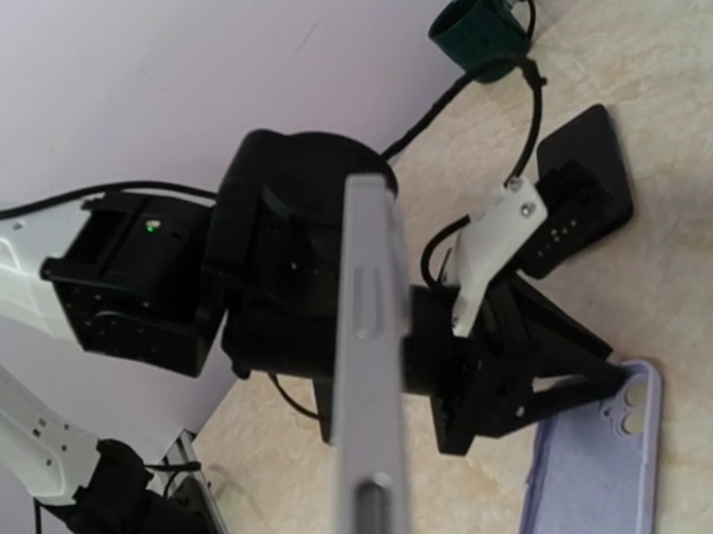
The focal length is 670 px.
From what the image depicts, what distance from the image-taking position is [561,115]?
23.34 inches

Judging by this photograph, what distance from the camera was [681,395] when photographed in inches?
12.82

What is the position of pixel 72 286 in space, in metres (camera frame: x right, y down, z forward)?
(-0.132, 0.009, 0.300)

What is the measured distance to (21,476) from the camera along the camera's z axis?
495 mm

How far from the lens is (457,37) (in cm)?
70.9

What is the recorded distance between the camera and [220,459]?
69.4 cm

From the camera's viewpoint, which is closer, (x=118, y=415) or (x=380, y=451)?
(x=380, y=451)

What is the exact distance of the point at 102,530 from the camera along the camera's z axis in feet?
1.750

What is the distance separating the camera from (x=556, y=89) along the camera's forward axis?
2.060 ft

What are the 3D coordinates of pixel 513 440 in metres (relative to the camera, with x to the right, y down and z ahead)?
(0.096, 0.106, 0.399)

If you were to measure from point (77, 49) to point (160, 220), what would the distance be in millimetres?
483

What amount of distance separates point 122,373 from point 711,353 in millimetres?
654

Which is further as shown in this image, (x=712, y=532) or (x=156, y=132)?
(x=156, y=132)

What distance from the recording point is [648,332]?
369mm

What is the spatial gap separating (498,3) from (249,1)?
11.41 inches

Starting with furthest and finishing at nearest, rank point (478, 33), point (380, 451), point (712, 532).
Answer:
point (478, 33), point (712, 532), point (380, 451)

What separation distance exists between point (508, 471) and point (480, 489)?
0.021m

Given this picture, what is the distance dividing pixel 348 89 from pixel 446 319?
1.863ft

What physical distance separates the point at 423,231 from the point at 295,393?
0.666ft

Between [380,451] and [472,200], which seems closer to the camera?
[380,451]

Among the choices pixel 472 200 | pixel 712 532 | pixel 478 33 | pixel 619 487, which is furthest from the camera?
pixel 478 33

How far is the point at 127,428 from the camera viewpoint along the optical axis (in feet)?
2.601

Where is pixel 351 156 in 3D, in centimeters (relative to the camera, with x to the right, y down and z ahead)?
(-0.2, -4.6, 28.2)
